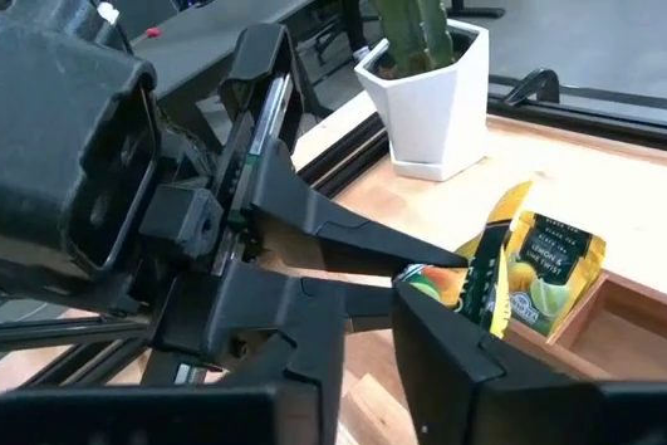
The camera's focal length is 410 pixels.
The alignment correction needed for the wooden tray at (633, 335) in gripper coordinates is 21 centimeters right and 12 centimeters down.
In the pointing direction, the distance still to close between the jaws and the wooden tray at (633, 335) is 15 centimeters.
